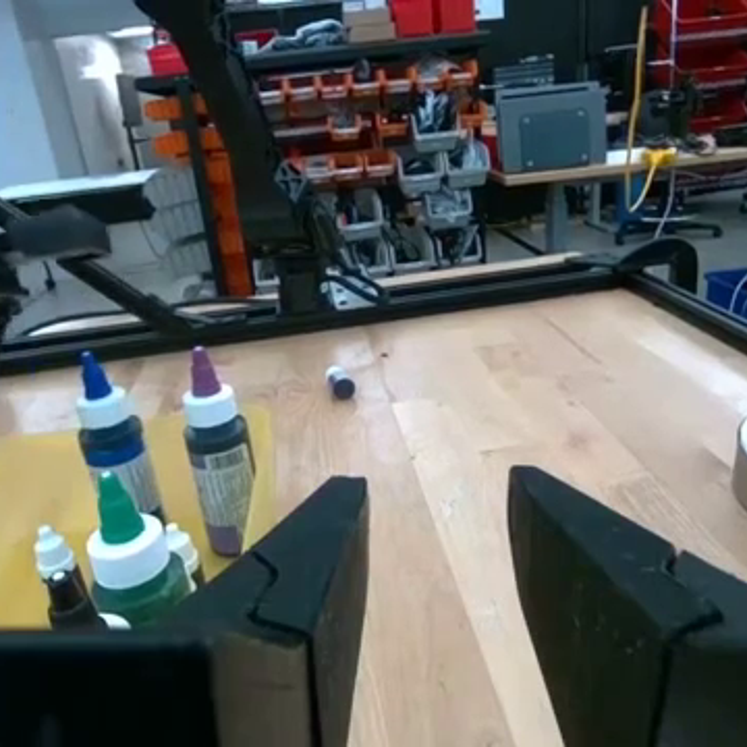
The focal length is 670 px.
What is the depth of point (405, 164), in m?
2.271
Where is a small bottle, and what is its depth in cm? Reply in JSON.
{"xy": [216, 436], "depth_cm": 35.2}
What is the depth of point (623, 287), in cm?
76.4
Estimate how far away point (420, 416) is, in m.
0.523
